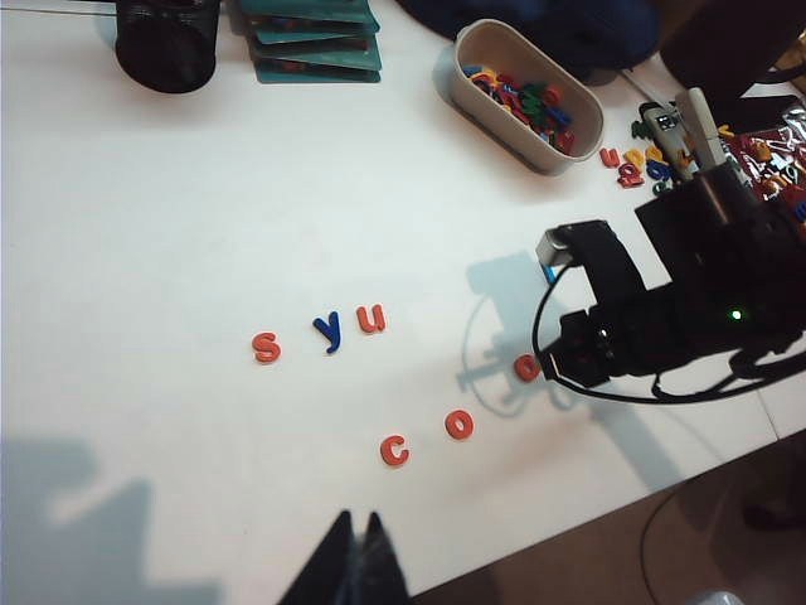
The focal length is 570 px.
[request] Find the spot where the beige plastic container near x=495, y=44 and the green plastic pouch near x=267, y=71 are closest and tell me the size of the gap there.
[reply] 71 mm
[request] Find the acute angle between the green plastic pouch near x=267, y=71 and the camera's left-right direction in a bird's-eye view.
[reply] 17 degrees
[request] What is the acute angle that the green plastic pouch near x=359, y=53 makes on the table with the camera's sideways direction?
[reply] 15 degrees
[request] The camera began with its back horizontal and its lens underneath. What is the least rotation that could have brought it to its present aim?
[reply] 29 degrees
